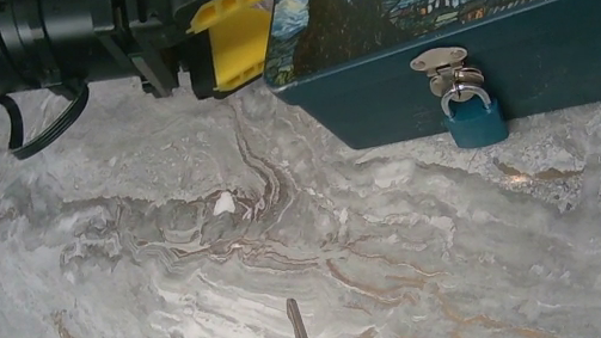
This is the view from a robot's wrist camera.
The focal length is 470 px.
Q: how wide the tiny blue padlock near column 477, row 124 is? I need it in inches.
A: about 1.0 inches
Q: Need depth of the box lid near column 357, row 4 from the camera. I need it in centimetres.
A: about 20.4 centimetres
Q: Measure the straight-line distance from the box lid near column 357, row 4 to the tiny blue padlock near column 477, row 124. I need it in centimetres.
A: about 7.7 centimetres
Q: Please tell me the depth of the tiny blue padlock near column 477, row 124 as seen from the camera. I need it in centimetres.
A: about 21.8 centimetres
